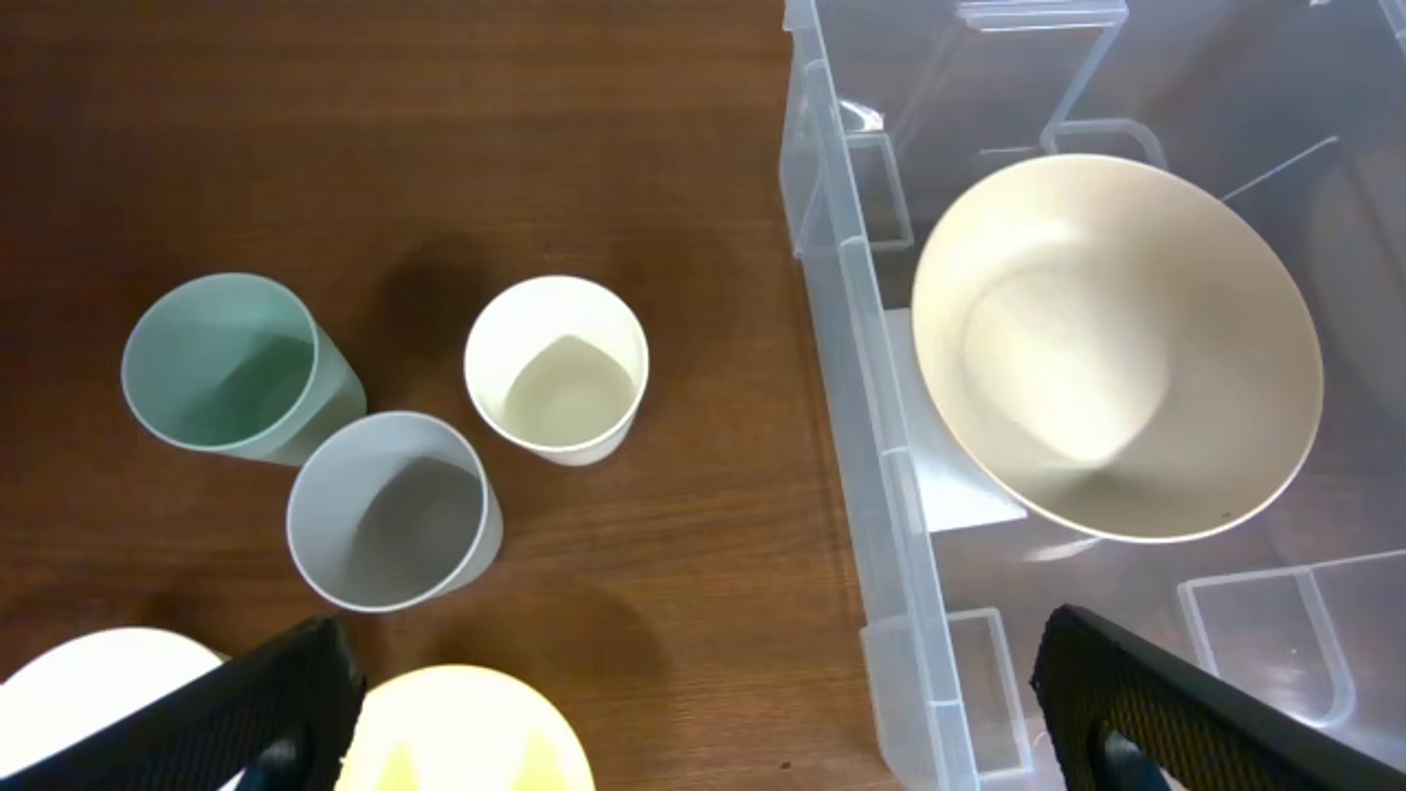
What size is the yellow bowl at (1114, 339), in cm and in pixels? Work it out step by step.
True size ≈ 19.4 cm
Opposite edges: (964, 196), (1269, 500)
Size in the image = √((1269 − 964)² + (500 − 196)²) = 431 px
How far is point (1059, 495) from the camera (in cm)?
36.5
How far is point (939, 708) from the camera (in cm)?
21.9
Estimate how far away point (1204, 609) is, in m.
0.369
